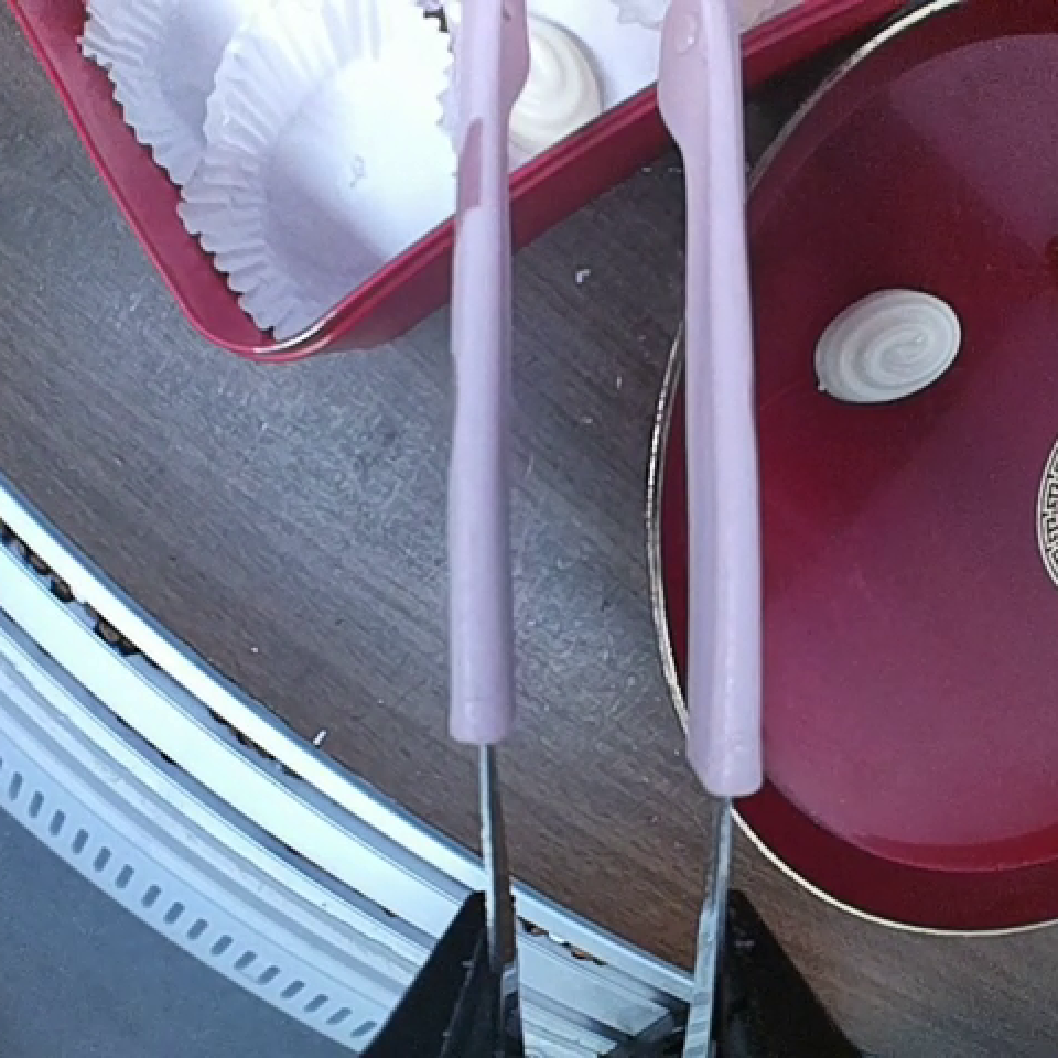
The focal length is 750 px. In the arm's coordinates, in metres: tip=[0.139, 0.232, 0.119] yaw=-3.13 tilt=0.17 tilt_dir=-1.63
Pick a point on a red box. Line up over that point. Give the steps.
Red box: at (576, 170)
Spot straight below the gripper: (599, 626)
Offset right in the image ≈ -0.003 m
Offset up in the image ≈ 0.108 m
Image right, in the arm's axes = (cos(yaw), sin(yaw)) = (cos(-3.13), sin(-3.13)) = (-1.000, -0.012)
Image up, in the arm's axes = (-sin(yaw), cos(yaw)) = (0.012, -1.000)
Move = offset right * image right + offset up * image up = -0.003 * (-1.000, -0.012) + 0.108 * (0.012, -1.000) = (0.004, -0.108) m
New position = tip + move = (0.139, 0.232) + (0.004, -0.108) = (0.143, 0.124) m
Length of the move = sqrt(0.004^2 + (-0.108)^2) = 0.108 m
Lined up before the move (within 0.02 m)? 0.108 >= 0.02, so no
